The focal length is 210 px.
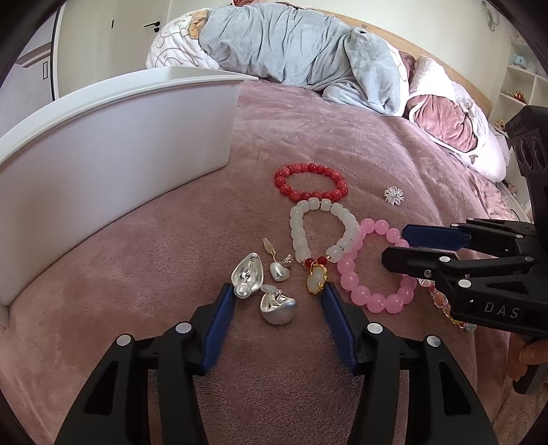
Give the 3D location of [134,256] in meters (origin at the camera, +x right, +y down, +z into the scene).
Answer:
(-0.087, 0.013, 0.108)

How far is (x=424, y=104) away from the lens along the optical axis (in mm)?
545

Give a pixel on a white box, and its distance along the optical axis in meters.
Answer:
(112, 147), 0.094 meters

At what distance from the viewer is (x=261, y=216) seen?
0.152 metres

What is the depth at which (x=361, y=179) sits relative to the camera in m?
0.206

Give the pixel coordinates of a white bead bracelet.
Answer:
(320, 232)

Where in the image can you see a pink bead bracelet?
(373,264)

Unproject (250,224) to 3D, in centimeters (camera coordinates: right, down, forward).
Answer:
(-1.8, -0.9, 14.5)

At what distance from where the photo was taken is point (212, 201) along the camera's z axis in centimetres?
15.6

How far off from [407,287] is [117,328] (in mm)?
169

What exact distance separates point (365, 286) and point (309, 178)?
12.1 cm

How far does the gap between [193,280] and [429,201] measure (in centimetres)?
26.6

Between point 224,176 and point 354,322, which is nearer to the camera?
point 354,322

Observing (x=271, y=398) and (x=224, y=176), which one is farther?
(x=224, y=176)

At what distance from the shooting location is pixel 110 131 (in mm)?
85

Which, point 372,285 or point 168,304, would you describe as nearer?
point 168,304

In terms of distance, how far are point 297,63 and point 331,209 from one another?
2.505ft

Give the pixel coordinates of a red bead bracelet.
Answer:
[311,181]

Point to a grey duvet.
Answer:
(301,51)

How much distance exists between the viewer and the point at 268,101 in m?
0.421

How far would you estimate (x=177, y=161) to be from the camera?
15.1 centimetres

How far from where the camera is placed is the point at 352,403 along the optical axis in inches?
2.74

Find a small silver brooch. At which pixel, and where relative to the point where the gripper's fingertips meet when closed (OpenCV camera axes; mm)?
(394,195), offset (119, -76, 55)
